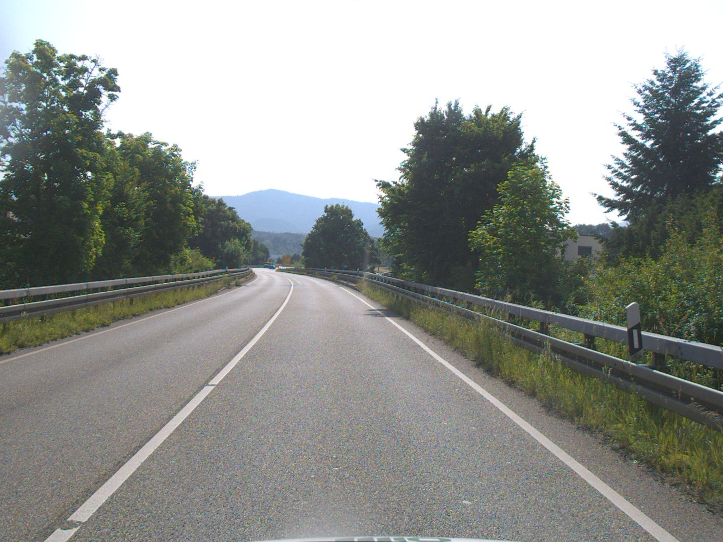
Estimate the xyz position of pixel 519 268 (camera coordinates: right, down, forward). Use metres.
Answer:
(3.94, -0.05, 18.22)

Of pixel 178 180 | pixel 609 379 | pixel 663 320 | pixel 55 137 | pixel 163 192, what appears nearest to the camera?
pixel 609 379

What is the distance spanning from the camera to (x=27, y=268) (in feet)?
67.6

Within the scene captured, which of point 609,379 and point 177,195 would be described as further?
point 177,195

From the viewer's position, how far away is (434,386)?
9630 millimetres

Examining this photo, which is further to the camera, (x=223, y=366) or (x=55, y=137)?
(x=55, y=137)

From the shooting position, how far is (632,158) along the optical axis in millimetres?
41430

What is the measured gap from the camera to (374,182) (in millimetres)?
30171

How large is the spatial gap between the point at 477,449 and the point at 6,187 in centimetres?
1928

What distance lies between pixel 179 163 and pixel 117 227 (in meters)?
9.19

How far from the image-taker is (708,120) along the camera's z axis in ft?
135

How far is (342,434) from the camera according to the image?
670 cm

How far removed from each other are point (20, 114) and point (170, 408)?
17.3 meters

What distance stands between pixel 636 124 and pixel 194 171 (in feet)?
83.8

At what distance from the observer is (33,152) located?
2022 cm

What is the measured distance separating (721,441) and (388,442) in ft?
8.88

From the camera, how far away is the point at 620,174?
43892mm

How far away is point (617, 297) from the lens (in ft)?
36.1

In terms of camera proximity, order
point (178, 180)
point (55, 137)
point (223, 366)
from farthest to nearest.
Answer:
point (178, 180) > point (55, 137) > point (223, 366)

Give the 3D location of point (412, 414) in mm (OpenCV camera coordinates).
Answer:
(542, 1439, 7703)

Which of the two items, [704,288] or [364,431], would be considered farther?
[704,288]

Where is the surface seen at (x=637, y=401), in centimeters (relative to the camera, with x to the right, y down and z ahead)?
(261, 118, 693)

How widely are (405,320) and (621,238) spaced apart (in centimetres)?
2460
